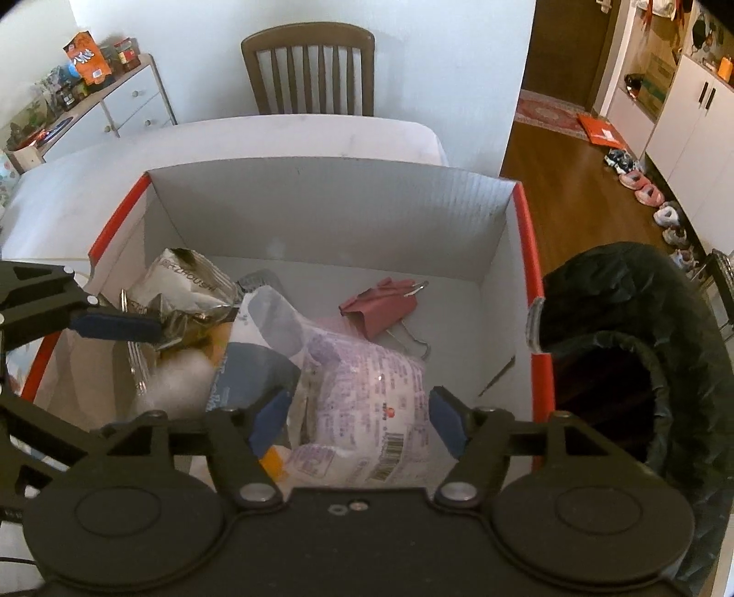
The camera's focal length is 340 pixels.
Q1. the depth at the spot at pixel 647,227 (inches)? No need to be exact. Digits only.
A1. 48

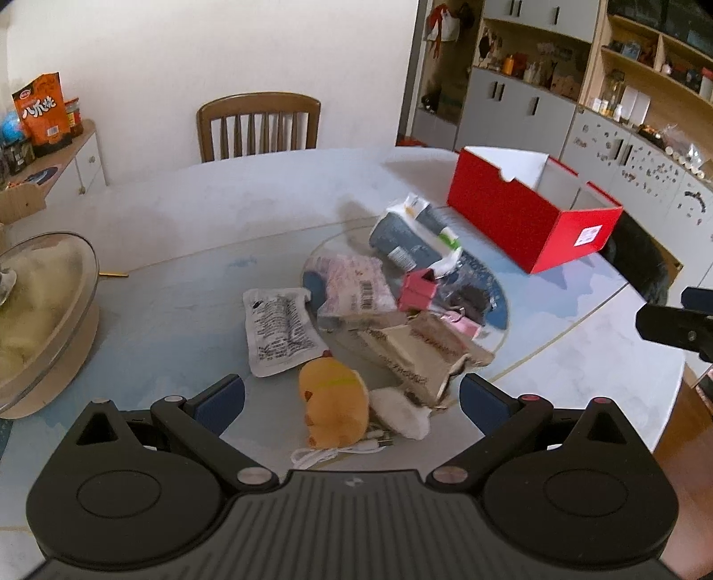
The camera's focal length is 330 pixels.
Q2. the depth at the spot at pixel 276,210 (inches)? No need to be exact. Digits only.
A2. 19

